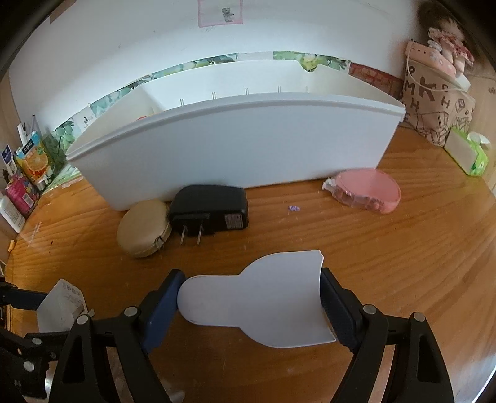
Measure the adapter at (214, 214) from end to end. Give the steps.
Actual size: about 6.0 cm
Edge pixels: (167, 214), (248, 214)
Size in pixels = 248 - 167 = 81 px
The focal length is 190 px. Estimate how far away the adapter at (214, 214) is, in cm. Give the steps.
Depth = focal length * actual size / size in pixels = 190 * 6.0 / 81 = 14.1 cm
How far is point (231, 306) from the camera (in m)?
0.096
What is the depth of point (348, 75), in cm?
17.4
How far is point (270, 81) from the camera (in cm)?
27.9
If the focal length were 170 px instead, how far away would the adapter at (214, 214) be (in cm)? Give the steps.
Depth = focal length * actual size / size in pixels = 170 * 6.0 / 81 = 12.6 cm
